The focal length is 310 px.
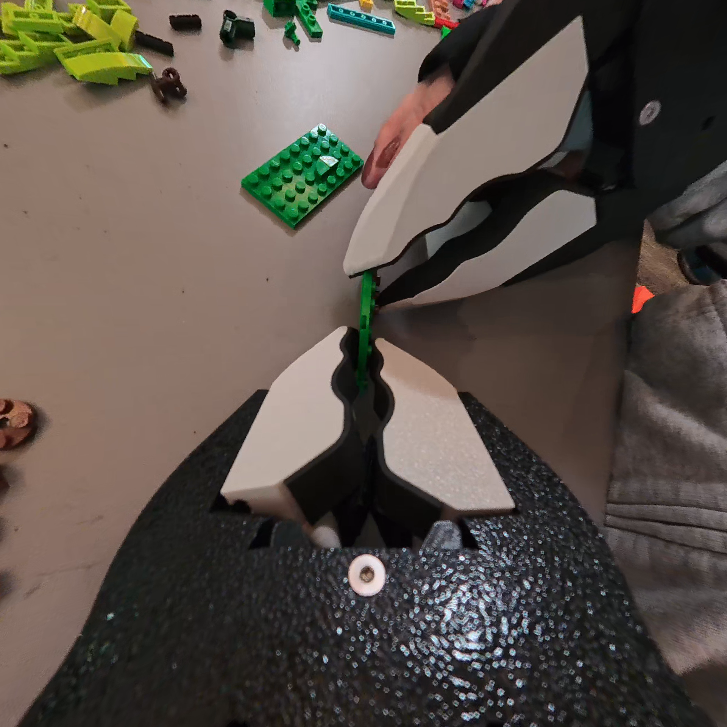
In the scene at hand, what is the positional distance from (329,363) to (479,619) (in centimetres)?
7.8

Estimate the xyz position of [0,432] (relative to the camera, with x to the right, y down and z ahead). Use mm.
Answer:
(-113, 21, 95)

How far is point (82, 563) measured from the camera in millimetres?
96

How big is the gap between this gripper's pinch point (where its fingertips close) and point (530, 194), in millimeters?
85

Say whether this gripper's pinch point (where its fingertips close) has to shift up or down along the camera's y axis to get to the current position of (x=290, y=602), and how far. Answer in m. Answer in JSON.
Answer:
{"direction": "down", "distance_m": 0.046}

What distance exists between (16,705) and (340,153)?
0.240 meters

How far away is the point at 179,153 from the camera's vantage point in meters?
0.142

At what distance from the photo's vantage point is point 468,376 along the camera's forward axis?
0.164 metres

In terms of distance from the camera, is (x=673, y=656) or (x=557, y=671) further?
(x=673, y=656)

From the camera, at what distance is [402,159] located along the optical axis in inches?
3.84

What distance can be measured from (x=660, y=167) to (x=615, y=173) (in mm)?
13

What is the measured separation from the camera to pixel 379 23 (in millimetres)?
208

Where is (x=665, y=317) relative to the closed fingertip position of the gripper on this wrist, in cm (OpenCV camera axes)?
(17.9, -1.7, 3.8)

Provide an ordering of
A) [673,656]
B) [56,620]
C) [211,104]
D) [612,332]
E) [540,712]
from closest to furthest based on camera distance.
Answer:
[540,712]
[56,620]
[673,656]
[211,104]
[612,332]

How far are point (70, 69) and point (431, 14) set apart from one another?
243mm

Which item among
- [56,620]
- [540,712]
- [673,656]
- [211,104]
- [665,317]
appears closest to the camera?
[540,712]

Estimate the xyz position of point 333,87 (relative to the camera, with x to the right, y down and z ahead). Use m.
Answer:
(-0.018, -0.167, 0.185)

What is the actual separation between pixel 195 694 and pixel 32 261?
0.147m

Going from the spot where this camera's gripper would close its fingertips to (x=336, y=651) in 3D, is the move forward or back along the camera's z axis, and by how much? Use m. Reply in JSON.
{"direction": "back", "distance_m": 0.102}

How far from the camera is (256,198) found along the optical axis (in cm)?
14.9

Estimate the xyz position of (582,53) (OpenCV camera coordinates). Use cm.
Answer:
(5.8, -8.2, 8.0)

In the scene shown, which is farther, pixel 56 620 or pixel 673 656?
pixel 673 656

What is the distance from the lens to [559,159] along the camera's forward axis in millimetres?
126

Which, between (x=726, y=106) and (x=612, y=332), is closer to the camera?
(x=726, y=106)

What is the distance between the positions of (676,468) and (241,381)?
0.206m

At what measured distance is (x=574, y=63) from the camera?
82 millimetres

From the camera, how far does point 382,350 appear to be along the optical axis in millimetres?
114
